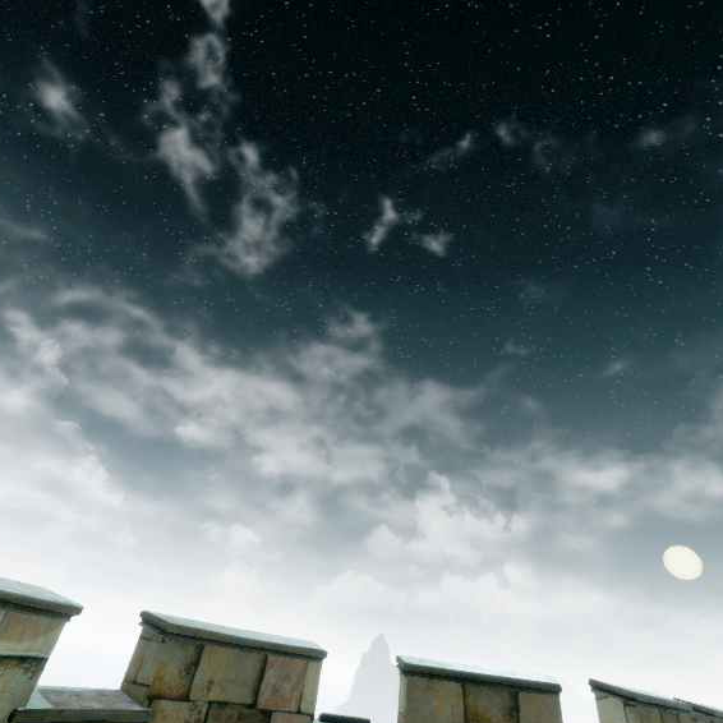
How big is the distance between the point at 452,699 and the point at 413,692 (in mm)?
579

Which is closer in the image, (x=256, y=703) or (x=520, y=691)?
(x=256, y=703)

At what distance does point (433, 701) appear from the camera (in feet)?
19.1

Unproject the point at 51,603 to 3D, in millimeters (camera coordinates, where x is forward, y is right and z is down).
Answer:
(3722, -2817, 2241)

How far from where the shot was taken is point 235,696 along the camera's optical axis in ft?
16.8

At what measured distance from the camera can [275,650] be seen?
5.57 metres

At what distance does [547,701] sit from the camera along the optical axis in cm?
564

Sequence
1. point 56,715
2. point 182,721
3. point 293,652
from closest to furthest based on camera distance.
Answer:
point 56,715
point 182,721
point 293,652

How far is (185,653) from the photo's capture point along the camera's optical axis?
16.1ft

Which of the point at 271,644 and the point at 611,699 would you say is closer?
the point at 271,644

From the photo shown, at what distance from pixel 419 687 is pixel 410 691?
5.6 inches

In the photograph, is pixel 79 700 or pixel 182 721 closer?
pixel 79 700

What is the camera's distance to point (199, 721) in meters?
4.76

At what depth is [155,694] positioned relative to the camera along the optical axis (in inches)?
179

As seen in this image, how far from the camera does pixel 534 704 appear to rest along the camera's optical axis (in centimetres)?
565

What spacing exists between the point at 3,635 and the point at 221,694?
2.80 m

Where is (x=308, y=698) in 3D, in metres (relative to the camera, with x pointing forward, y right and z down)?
(5.54, -0.72, 4.70)

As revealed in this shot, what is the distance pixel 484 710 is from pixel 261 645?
3361 millimetres

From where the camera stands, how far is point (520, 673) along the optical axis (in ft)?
20.2

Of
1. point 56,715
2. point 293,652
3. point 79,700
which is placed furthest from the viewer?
point 293,652

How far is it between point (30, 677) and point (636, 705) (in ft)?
24.8

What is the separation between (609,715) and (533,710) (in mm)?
1330

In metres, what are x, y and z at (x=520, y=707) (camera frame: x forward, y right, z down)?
(5.67, 2.28, 4.98)
